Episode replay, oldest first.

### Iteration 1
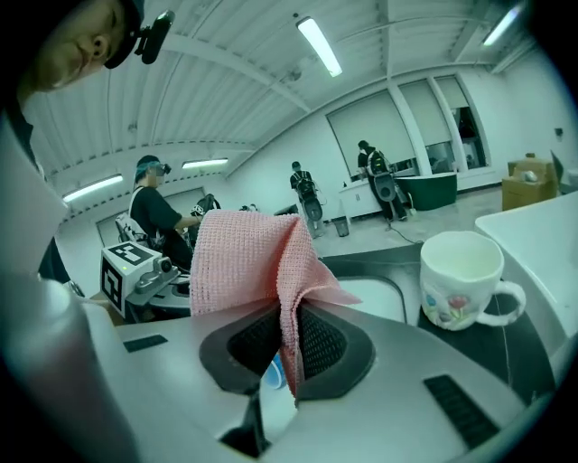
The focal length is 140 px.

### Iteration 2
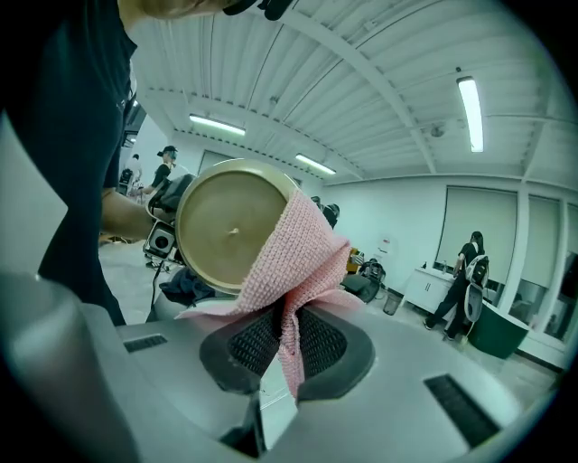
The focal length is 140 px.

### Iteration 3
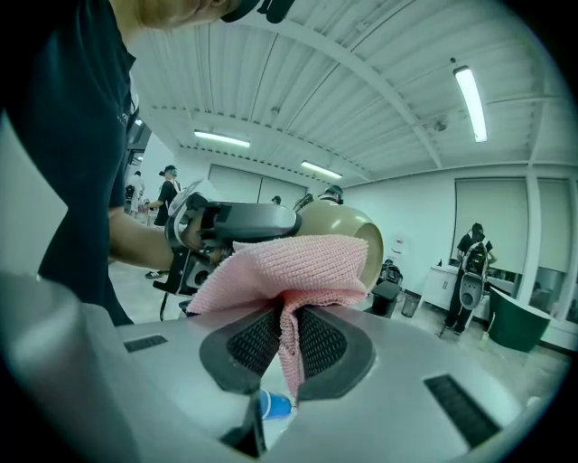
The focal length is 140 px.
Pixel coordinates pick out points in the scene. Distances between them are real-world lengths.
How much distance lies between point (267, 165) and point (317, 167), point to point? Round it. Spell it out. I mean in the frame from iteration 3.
Six feet
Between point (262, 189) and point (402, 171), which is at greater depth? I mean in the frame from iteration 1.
Point (262, 189)
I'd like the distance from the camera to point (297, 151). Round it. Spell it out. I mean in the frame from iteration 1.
Eleven feet
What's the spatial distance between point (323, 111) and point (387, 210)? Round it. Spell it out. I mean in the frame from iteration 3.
Nine feet
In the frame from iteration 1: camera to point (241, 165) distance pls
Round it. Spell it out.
Fourteen feet
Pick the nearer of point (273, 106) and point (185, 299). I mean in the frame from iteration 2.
Point (185, 299)
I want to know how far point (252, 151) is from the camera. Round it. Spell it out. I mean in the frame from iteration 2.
Thirteen feet
